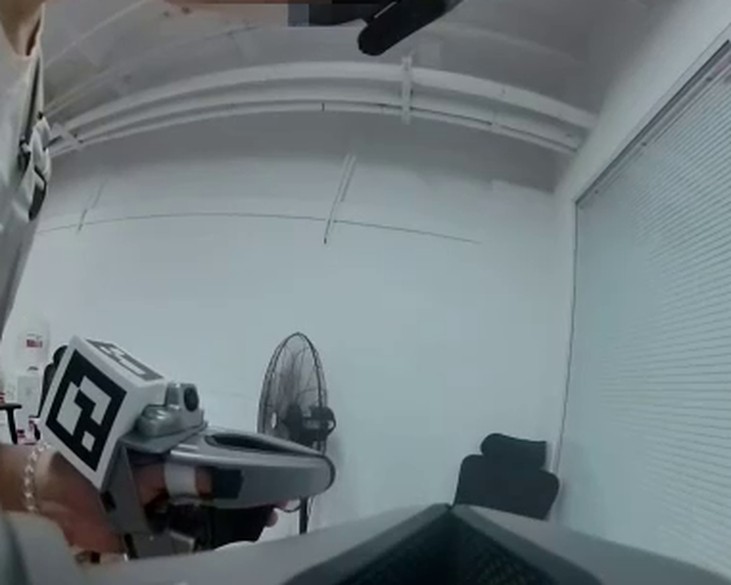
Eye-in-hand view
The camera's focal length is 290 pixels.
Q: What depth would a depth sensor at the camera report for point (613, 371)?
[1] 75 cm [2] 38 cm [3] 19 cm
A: 1
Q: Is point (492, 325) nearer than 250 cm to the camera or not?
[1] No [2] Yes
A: 2
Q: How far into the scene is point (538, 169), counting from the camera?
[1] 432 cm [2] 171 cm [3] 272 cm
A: 2
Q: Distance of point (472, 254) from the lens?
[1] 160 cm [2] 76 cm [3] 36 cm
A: 1
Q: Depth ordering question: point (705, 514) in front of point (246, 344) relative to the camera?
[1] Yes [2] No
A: 1
